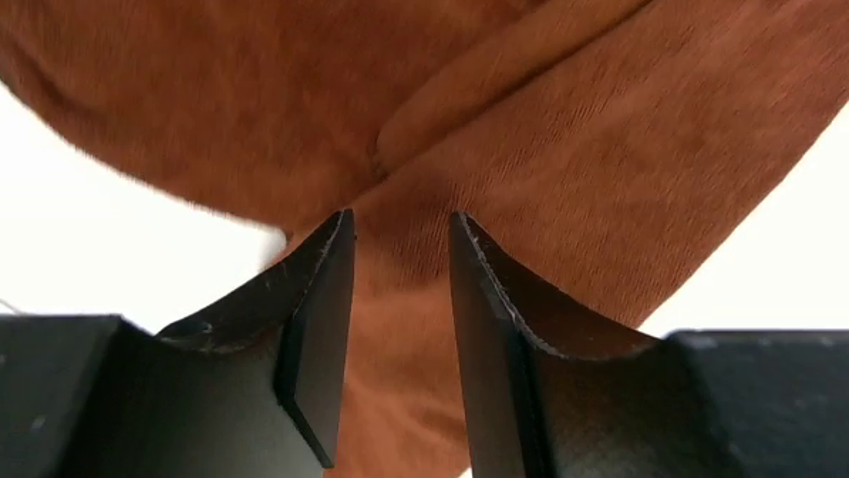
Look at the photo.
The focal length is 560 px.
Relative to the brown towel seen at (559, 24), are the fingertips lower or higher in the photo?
lower
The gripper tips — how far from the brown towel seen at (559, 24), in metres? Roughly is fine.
0.07
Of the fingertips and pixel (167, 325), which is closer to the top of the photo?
the fingertips
